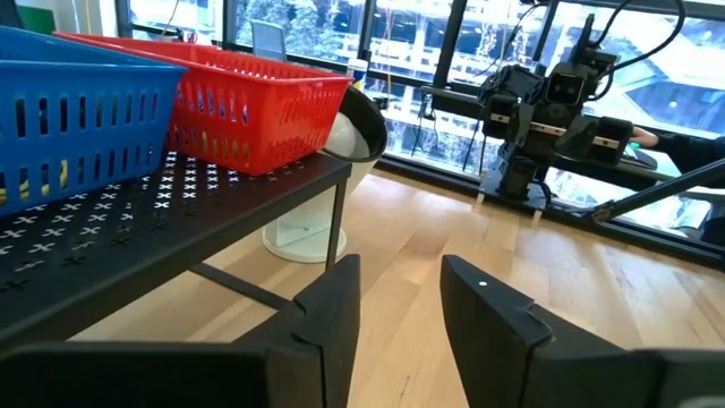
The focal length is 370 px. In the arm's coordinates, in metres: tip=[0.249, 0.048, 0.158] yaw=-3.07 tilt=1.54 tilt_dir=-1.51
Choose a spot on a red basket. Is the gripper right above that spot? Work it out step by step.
Red basket: pixel (257, 105)
Spot straight below the gripper: below the picture
Gap right in the picture: about -0.072 m
Gap up in the picture: about 0.099 m
Picture right, in the arm's axes = (cos(yaw), sin(yaw)) = (cos(-3.07), sin(-3.07)) = (-0.997, -0.072)
Picture up, in the arm's axes = (-sin(yaw), cos(yaw)) = (0.072, -0.997)
Move = gap right * picture right + gap up * picture up = -0.072 * (-0.997, -0.072) + 0.099 * (0.072, -0.997) = (0.079, -0.094) m
Target = tip + move = (0.249, 0.048) + (0.079, -0.094) = (0.328, -0.046) m
Length of the move = sqrt(0.079^2 + (-0.094)^2) = 0.123 m
Lined up (within 0.02 m)? 0.123 >= 0.02, so no
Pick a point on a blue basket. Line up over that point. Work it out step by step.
Blue basket: pixel (86, 95)
Spot straight below the gripper: below the picture
Gap right in the picture: about -0.129 m
Gap up in the picture: about 0.056 m
Picture right, in the arm's axes = (cos(yaw), sin(yaw)) = (cos(-3.07), sin(-3.07)) = (-0.997, -0.072)
Picture up, in the arm's axes = (-sin(yaw), cos(yaw)) = (0.072, -0.997)
Move = gap right * picture right + gap up * picture up = -0.129 * (-0.997, -0.072) + 0.056 * (0.072, -0.997) = (0.133, -0.047) m
Target = tip + move = (0.249, 0.048) + (0.133, -0.047) = (0.382, 0.001) m
Length of the move = sqrt(0.133^2 + (-0.047)^2) = 0.141 m
Lined up already (within 0.02 m)? 0.141 >= 0.02, so no
